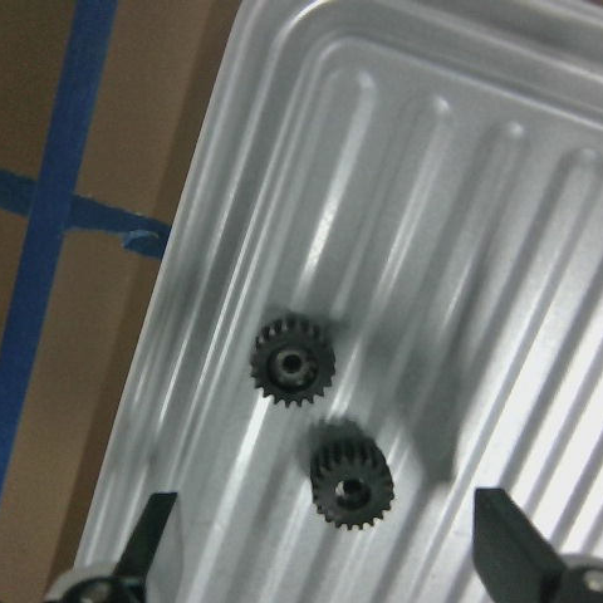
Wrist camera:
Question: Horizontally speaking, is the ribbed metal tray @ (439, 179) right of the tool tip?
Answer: yes

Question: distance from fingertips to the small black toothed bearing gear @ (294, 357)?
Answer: 1.9 inches

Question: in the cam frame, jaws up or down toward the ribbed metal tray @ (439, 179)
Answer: up

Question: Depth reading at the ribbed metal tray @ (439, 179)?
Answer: 5.6 inches

